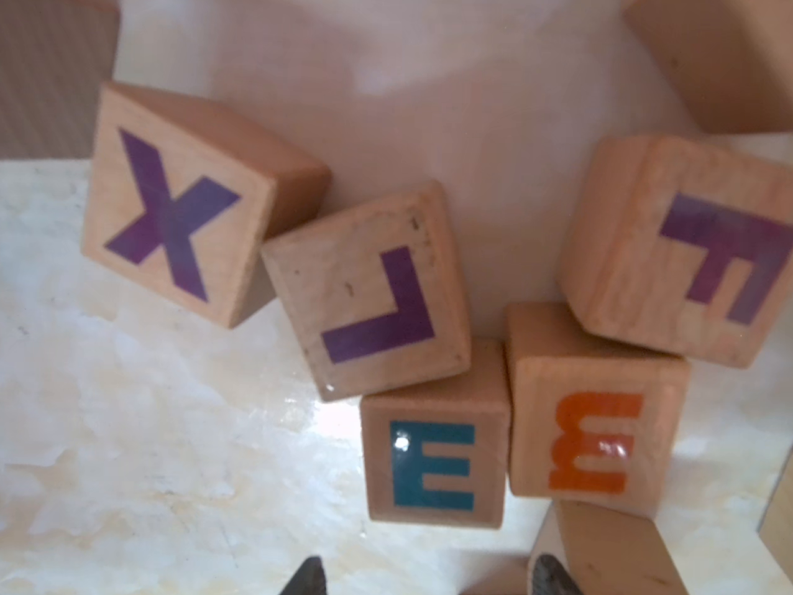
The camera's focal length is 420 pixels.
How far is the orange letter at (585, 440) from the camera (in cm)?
7.7
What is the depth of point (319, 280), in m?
0.071
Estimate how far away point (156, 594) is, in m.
0.156
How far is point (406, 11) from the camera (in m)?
0.081
